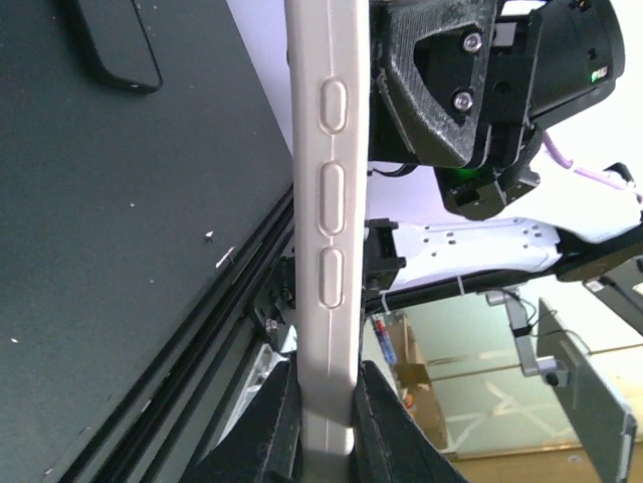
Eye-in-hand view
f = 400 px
Need the camera-distance difference: the point at (197, 287) minus the point at (83, 113). Answer in millimeters. Leave out the unit.
Answer:
70
Estimate the camera's range to the point at (20, 75). Answer in millimeters. Leave out the unit.
Answer:
244
Compute the depth of the case at (327, 201) in camera coordinates. Answer in millimeters. Leave out the unit.
Answer:
62
camera to the point at (96, 100) distance pls
Answer in millimeters. Leave out the unit.
Answer:
297
So how far away from us is the point at (121, 293) in this picture in millimeters? Leave out the unit.
Answer:
272
Which is closest to the camera between the point at (505, 258) and the point at (183, 305)?
Answer:
point at (183, 305)
